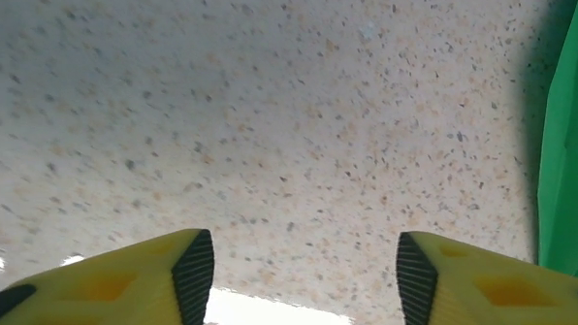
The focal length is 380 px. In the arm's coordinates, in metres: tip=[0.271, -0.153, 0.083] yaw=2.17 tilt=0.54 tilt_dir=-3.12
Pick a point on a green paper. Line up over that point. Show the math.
Green paper: pixel (574, 176)
Where the gripper would land: (252, 184)
Gap right in the image ≈ 0.175 m
Gap up in the image ≈ -0.004 m
Image right, in the arm's axes = (cos(yaw), sin(yaw)) = (cos(2.17), sin(2.17)) = (-0.564, 0.826)
Image up, in the arm's axes = (-sin(yaw), cos(yaw)) = (-0.826, -0.564)
Move = gap right × image right + gap up × image up = 0.175 × (-0.564, 0.826) + (-0.004) × (-0.826, -0.564) = (-0.095, 0.147) m
Target = tip + move = (0.271, -0.153) + (-0.095, 0.147) = (0.176, -0.006) m
Length of the move = √((-0.095)² + 0.147²) = 0.175 m
Already lined up (within 0.02 m)? 0.175 ≥ 0.02, so no
